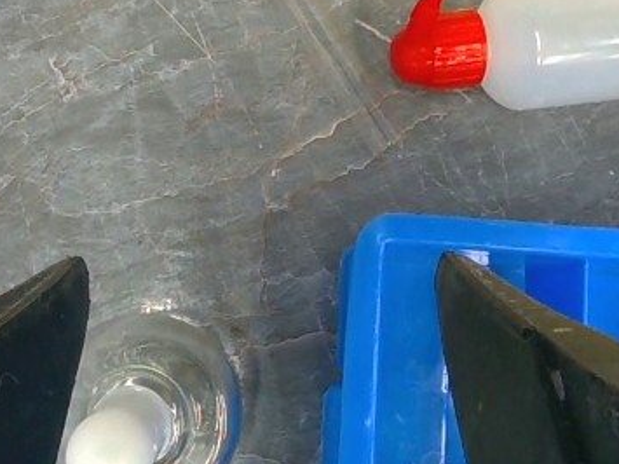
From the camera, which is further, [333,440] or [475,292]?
[333,440]

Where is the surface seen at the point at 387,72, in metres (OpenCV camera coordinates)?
(0.038, -0.078, 0.333)

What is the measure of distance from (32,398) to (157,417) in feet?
0.441

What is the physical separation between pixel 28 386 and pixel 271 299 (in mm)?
209

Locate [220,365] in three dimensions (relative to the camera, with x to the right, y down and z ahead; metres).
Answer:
(-0.037, 0.055, 0.288)

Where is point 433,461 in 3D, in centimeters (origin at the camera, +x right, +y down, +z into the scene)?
(5.4, 10.1, 31.3)

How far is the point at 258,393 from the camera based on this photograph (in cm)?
31.4

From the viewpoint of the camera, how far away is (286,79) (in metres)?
0.329

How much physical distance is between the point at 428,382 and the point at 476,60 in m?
0.144

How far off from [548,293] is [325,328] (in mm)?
98

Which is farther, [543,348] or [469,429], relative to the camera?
[469,429]

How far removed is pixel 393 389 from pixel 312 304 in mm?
52

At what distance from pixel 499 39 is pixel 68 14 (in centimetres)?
20.3

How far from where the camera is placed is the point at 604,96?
12.12 inches

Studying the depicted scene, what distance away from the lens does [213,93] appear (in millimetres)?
325

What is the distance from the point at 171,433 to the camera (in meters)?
0.250

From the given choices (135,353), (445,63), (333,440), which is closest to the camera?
(333,440)

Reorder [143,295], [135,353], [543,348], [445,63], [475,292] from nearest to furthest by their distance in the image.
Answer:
[543,348] → [475,292] → [135,353] → [445,63] → [143,295]

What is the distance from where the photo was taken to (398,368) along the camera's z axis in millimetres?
314

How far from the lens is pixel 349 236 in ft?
1.062

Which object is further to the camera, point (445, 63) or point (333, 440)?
point (445, 63)

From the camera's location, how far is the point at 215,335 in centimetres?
31.5

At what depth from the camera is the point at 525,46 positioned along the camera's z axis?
0.286 m
